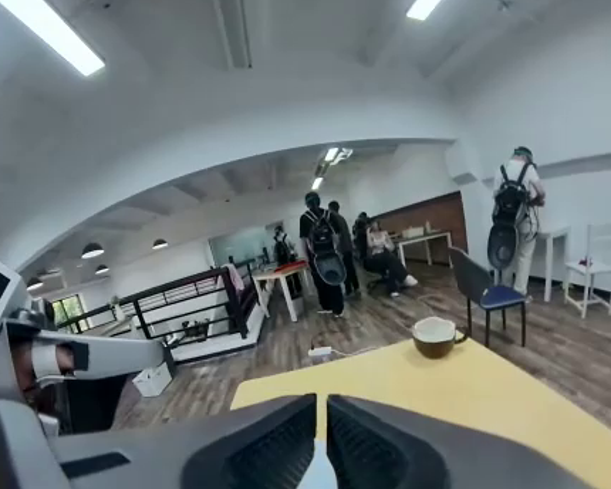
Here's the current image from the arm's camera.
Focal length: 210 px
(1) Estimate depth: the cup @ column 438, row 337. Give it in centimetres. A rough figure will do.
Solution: 42 centimetres from the camera.
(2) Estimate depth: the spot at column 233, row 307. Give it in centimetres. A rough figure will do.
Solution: 258 centimetres from the camera.
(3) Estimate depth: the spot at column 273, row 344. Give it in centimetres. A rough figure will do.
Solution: 240 centimetres from the camera.
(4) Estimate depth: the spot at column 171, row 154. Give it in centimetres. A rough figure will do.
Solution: 245 centimetres from the camera.
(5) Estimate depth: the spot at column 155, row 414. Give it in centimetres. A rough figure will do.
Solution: 138 centimetres from the camera.
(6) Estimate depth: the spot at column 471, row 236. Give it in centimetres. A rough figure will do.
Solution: 312 centimetres from the camera.
